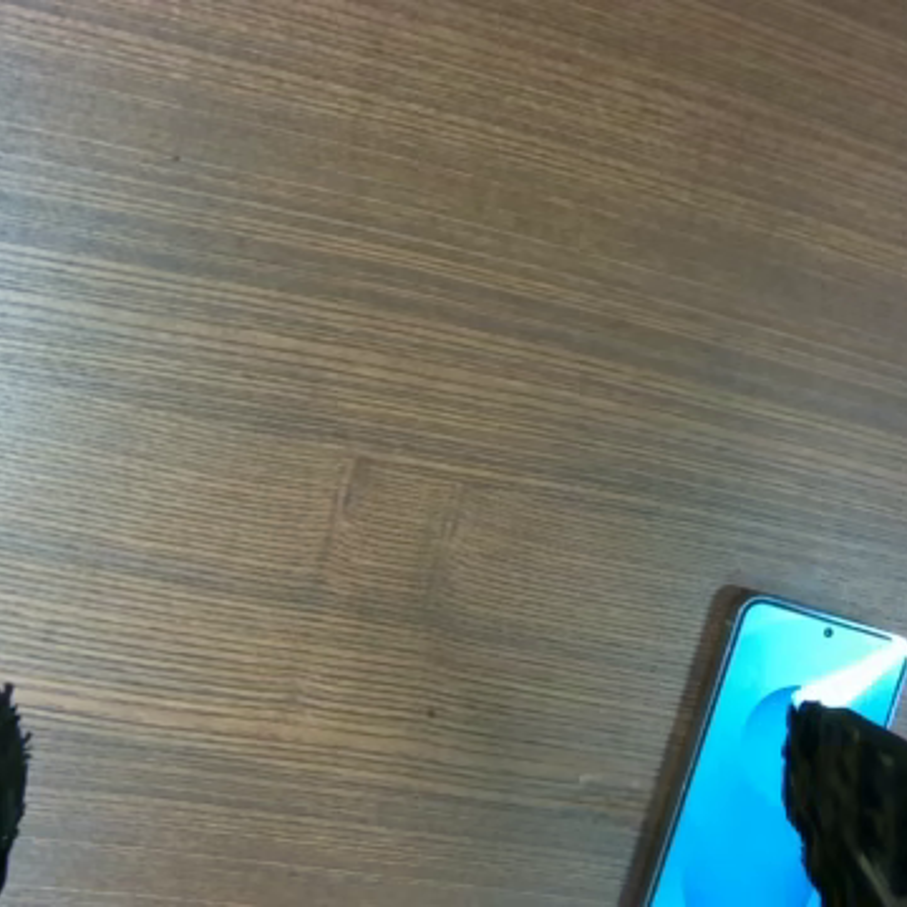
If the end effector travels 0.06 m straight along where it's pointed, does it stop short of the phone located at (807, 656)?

Yes.

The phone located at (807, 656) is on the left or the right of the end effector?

right

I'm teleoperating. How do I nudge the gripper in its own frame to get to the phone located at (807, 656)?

0.137 m to the right, 0.117 m down, 0.155 m forward.

